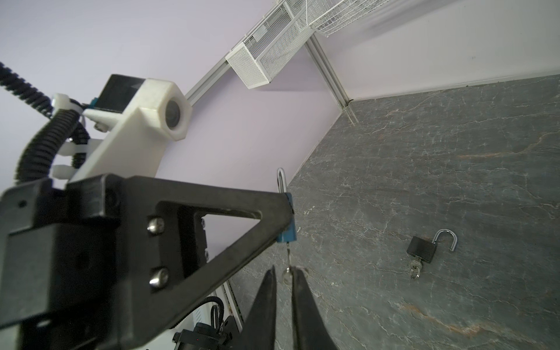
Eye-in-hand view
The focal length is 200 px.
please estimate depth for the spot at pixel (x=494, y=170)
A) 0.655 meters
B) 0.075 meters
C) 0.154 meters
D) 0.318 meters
D
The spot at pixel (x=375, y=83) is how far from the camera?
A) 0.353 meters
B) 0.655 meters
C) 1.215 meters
B
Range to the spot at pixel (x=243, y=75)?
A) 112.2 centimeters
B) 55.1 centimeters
B
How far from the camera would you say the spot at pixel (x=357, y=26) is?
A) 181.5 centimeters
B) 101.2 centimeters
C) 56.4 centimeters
C
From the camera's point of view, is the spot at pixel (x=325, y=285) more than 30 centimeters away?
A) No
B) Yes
B
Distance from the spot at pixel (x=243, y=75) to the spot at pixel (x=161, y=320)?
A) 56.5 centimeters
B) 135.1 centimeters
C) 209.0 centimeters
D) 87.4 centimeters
A
